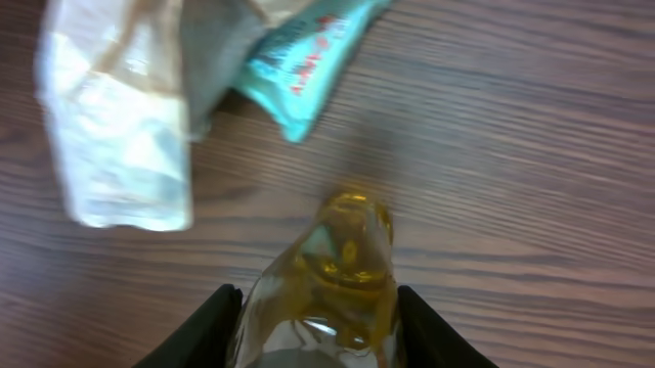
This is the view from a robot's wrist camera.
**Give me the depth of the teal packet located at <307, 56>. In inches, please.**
6.5 inches

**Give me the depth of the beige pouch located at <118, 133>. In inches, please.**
4.0 inches

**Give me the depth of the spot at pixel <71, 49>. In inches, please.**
3.6 inches

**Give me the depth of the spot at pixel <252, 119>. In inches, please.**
8.1 inches

